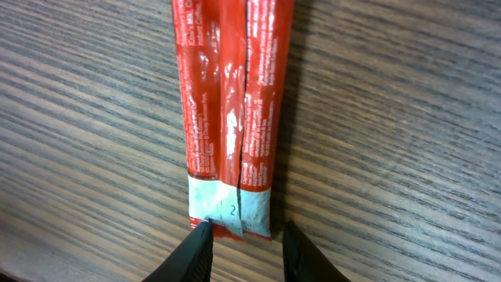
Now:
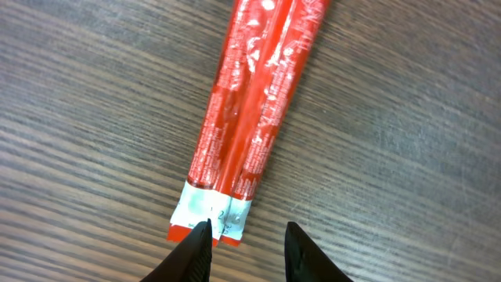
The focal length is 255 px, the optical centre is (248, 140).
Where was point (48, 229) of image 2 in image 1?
[121, 195]
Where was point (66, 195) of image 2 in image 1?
[133, 159]
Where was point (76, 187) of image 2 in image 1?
[142, 150]
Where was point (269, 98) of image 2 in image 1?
moved
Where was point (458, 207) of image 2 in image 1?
out of view
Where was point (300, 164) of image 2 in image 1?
[473, 123]
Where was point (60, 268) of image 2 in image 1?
[138, 234]
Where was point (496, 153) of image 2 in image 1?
out of view
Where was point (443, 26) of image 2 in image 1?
out of view
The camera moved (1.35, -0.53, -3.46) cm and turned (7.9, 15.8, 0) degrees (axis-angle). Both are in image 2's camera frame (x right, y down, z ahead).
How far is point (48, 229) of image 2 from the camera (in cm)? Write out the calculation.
Match in image 1: (121, 195)
Lens distortion: small
With the camera's turn undone = (121, 195) rotated by (-7.9, -15.8, 0) degrees = (7, 250)
Disparity in x = 7 − 48 = -41 px
Pixels from centre = 7 − 248 = -241 px
Depth = (focal length × move right − pixels from centre × move ahead) / disparity = (255 × 1.35 − (-241) × (-3.46)) / (-41) = (344.25 − 833.86) / (-41) = -489.61 / (-41) = 11.9 cm
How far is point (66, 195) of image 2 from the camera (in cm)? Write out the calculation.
Match in image 1: (133, 159)
Lens distortion: small
With the camera's turn undone = (133, 159) rotated by (-7.9, -15.8, 0) degrees = (29, 202)
Disparity in x = 29 − 66 = -37 px
Pixels from centre = 29 − 248 = -219 px
Depth = (focal length × move right − pixels from centre × move ahead) / disparity = (255 × 1.35 − (-219) × (-3.46)) / (-37) = (344.25 − 757.74) / (-37) = -413.49 / (-37) = 11.2 cm
